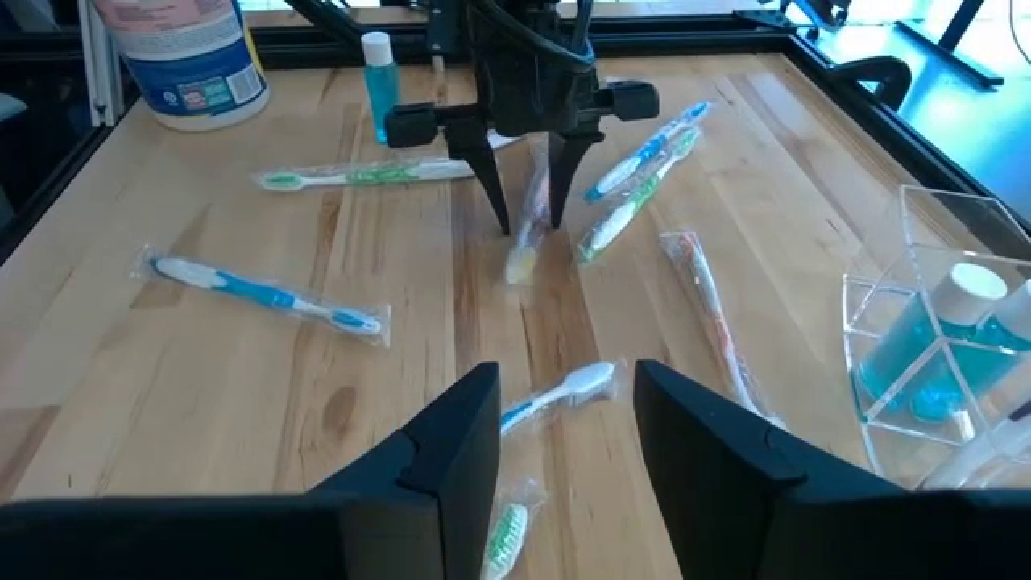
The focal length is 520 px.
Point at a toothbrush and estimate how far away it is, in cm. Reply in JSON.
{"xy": [210, 279], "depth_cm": 34.6}
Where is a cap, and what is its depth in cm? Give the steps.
Location: (972, 289)
Edge pixels: (946, 319), (989, 269)
Apparent size = sqrt((989 - 946)**2 + (319 - 269)**2) = 66 px
Physical size ~ 2.8 cm
Depth = focal length * physical size / apparent size = 520 * 2.8 / 66 = 22.1 cm
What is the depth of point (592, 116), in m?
0.35
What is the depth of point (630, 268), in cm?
37.0
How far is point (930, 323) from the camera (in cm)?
24.6
